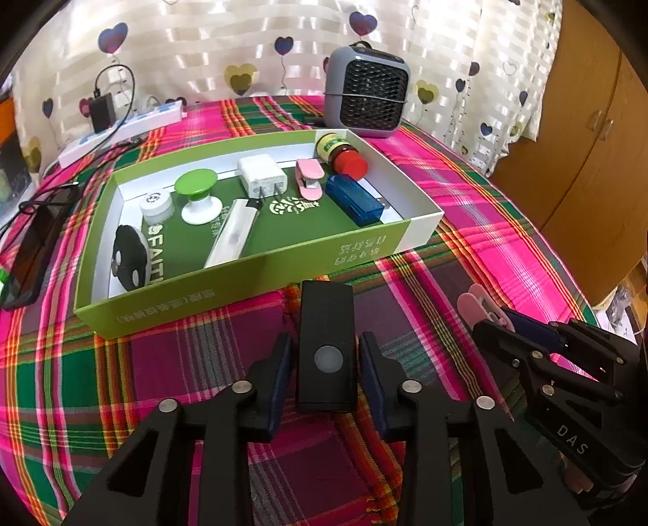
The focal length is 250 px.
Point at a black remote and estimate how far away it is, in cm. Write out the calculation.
Pixel: (326, 343)
Endpoints: (299, 345), (356, 348)
Size in pixels = sqrt((356 - 299)**2 + (348 - 345)**2) = 57 px
True size ~ 2.6 cm
Depth = focal length * true size / size in pixels = 250 * 2.6 / 57 = 11.4 cm
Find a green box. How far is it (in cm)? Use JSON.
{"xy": [250, 279], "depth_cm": 12.4}
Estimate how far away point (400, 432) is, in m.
0.064
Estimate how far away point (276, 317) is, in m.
0.135
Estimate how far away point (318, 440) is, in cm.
9.9
